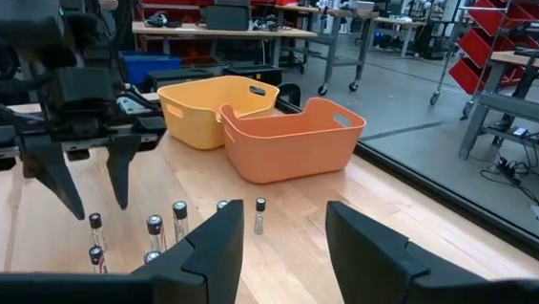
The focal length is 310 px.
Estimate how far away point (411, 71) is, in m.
5.152
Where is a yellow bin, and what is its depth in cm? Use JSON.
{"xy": [201, 98], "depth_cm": 61.8}
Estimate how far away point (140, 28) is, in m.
2.735
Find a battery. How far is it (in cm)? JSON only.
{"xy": [155, 221], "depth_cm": 28.4}
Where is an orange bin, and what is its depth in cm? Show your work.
Location: (292, 145)
Edges: (225, 146), (359, 134)
Span in the image = sqrt((359 - 225)^2 + (146 - 134)^2) = 135 px
Actual span: about 19.6 cm
Distance from the camera = focal length * actual span / span in the image = 310 * 19.6 / 135 = 45.0 cm
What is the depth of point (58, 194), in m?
0.299
